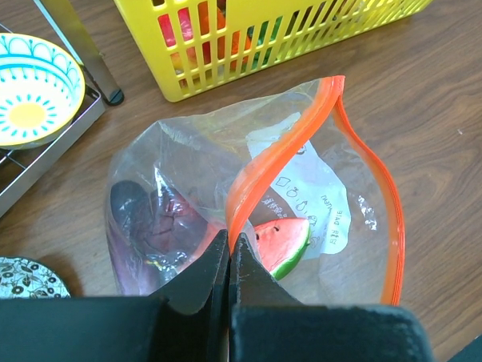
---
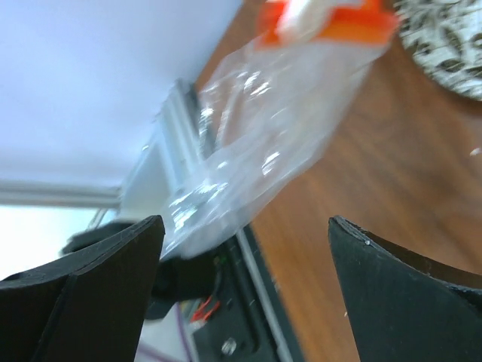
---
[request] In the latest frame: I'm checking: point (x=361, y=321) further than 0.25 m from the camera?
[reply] no
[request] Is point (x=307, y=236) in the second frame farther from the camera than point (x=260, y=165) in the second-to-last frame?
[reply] yes
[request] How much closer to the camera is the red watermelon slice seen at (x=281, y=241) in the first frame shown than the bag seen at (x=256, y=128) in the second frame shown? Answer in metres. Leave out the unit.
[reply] 0.07
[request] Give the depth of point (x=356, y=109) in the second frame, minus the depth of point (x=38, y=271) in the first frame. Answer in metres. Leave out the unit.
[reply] -0.05
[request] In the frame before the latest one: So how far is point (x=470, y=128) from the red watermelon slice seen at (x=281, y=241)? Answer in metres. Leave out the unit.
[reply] 0.33
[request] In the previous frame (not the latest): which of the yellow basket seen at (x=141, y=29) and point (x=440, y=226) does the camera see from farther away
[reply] point (x=440, y=226)
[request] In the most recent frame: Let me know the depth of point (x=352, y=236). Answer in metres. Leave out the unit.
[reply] 0.11
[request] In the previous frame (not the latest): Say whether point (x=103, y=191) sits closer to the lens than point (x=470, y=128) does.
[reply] yes
